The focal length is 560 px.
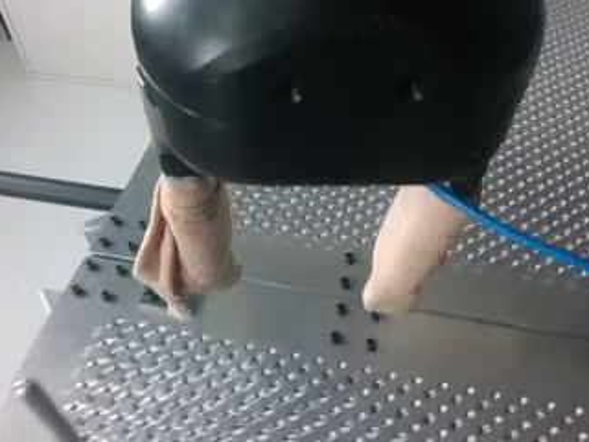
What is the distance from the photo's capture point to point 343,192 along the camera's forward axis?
1.960 feet

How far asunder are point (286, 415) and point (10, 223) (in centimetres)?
137.6

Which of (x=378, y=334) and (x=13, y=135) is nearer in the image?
(x=378, y=334)

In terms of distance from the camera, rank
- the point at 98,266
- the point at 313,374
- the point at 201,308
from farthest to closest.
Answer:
the point at 98,266
the point at 201,308
the point at 313,374

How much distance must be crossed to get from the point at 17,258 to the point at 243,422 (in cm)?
125.2

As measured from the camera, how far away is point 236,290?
511mm

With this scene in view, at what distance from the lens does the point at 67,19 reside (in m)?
1.75

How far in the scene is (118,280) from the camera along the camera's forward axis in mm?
519

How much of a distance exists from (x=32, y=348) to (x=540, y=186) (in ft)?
1.71

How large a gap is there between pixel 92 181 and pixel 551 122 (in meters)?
1.28

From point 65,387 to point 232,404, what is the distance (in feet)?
0.45

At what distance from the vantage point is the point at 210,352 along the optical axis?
0.47m

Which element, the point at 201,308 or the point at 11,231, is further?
the point at 11,231

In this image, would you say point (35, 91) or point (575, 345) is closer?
point (575, 345)

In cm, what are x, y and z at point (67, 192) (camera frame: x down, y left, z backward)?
(-3.3, 26.5, -64.6)

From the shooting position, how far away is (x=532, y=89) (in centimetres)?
72.0

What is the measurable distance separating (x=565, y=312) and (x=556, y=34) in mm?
486

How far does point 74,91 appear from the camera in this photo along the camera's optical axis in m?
1.90

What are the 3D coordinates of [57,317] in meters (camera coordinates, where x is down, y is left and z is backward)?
(0.086, 0.211, -0.492)

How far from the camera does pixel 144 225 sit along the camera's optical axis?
22.32 inches

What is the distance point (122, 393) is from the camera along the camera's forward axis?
0.44m

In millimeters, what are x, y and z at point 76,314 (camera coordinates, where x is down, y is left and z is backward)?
(84, 196, -495)

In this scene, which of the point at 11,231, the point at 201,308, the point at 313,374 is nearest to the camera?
the point at 313,374
